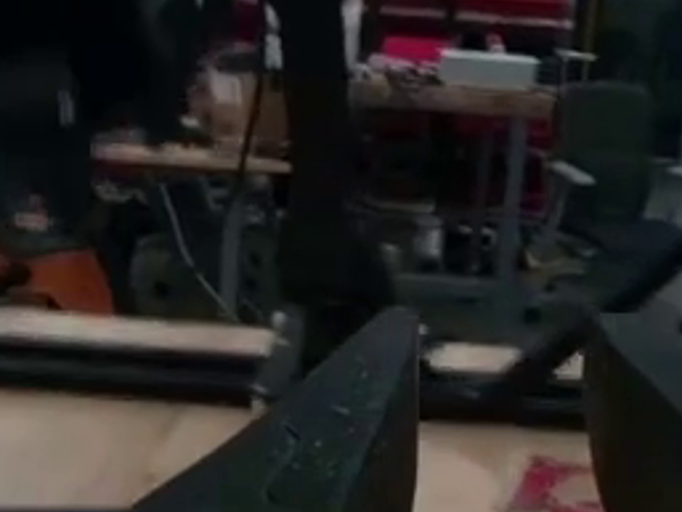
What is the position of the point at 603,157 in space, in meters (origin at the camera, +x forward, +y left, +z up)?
(3.301, -1.044, 0.389)

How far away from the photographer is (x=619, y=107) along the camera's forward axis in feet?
10.944

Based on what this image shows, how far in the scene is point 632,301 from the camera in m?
0.698

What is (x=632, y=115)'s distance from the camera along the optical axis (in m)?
3.353

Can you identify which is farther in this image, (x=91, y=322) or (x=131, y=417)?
(x=91, y=322)

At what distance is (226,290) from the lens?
126.22 inches

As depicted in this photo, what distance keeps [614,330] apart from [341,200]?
1.861 ft

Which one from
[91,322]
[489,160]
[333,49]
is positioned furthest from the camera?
[489,160]

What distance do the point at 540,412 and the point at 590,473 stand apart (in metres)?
0.103

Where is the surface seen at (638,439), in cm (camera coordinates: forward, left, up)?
(8.3, -2.9, -1.8)

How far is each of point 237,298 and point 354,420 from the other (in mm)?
3156

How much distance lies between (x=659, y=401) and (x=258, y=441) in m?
0.036

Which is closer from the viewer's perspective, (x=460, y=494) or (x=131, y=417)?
(x=460, y=494)

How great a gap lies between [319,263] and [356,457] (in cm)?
62.4

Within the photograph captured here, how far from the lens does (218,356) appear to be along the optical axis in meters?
0.800

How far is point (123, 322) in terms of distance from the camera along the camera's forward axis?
88.3cm

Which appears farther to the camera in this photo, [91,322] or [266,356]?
[91,322]

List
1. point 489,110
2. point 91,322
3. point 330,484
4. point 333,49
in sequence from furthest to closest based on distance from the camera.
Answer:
1. point 489,110
2. point 91,322
3. point 333,49
4. point 330,484

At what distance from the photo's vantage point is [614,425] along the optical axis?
9.0cm

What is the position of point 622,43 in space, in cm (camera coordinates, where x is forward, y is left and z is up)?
(468.3, -160.1, 120.7)

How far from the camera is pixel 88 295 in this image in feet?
8.881

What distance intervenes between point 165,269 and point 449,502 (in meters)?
2.685

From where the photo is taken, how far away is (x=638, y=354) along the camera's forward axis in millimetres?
87
